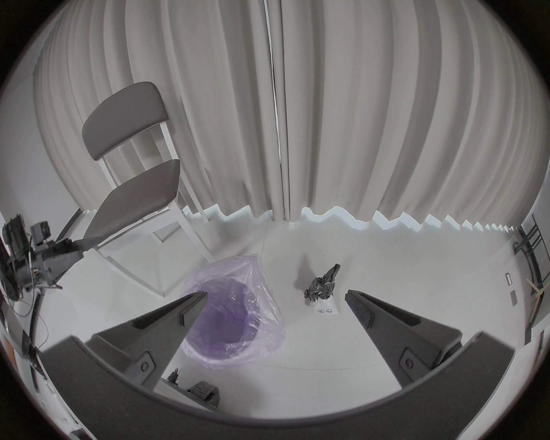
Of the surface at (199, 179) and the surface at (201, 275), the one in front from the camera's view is the surface at (201, 275).
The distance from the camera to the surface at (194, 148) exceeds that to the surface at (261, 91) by 29.4 cm.
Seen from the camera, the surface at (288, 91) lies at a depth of 37.8 cm.
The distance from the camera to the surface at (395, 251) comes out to 62.1 cm.
